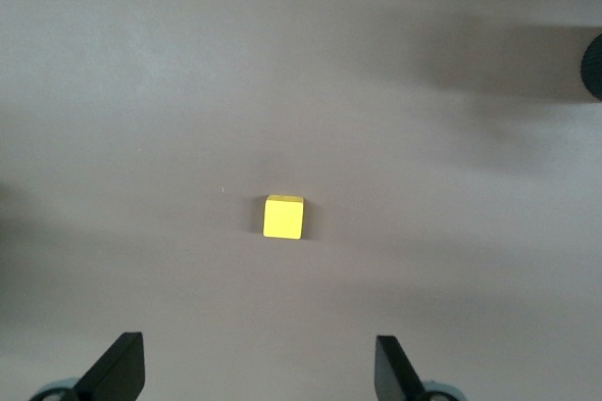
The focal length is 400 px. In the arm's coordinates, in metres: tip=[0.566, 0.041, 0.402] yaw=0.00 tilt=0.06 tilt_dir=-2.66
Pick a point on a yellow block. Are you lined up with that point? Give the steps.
Yellow block: pixel (283, 212)
Going straight down, the gripper lands at: (291, 208)
Offset right in the image ≈ -0.012 m
Offset up in the image ≈ -0.005 m
Image right, in the arm's axes = (cos(yaw), sin(yaw)) = (cos(0.00), sin(0.00)) = (1.000, 0.000)
Image up, in the arm's axes = (-sin(yaw), cos(yaw)) = (0.000, 1.000)
Move = offset right × image right + offset up × image up = -0.012 × (1.000, 0.000) + (-0.005) × (0.000, 1.000) = (-0.012, -0.005) m
Goal = tip + move = (0.566, 0.041) + (-0.012, -0.005) = (0.554, 0.036) m
Distance to move = √((-0.012)² + (-0.005)²) = 0.013 m
Lined up (within 0.02 m)? 0.013 < 0.02, so yes
